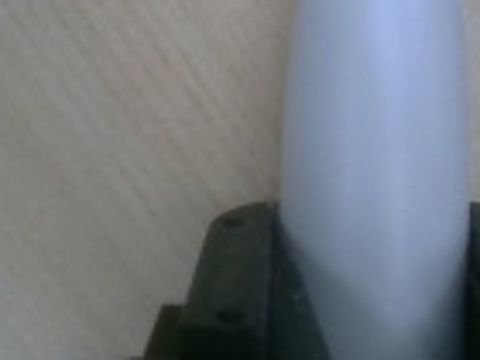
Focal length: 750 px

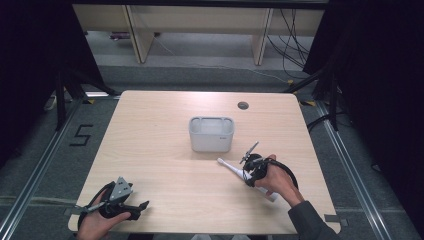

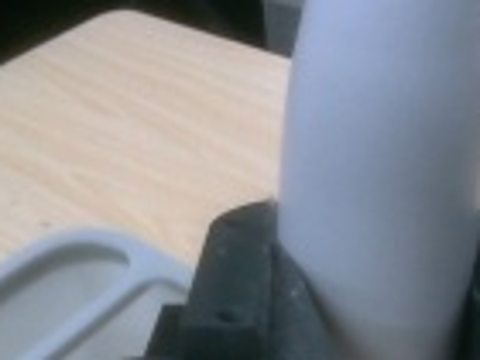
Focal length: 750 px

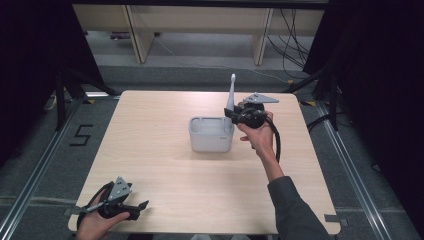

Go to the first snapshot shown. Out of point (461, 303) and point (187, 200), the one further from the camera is point (187, 200).
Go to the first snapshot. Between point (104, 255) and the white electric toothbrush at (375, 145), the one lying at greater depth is point (104, 255).
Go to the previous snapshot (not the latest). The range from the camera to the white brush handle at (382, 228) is 8.2 centimetres.
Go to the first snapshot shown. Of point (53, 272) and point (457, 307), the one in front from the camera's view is point (457, 307).
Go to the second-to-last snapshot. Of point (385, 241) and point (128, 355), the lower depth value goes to point (385, 241).
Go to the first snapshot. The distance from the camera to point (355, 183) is 8.4 centimetres.
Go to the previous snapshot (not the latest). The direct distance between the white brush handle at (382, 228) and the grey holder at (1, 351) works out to 15.3 centimetres.
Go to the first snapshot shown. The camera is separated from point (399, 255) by 8.2 centimetres.
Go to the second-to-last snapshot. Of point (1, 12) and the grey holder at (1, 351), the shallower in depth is the grey holder at (1, 351).
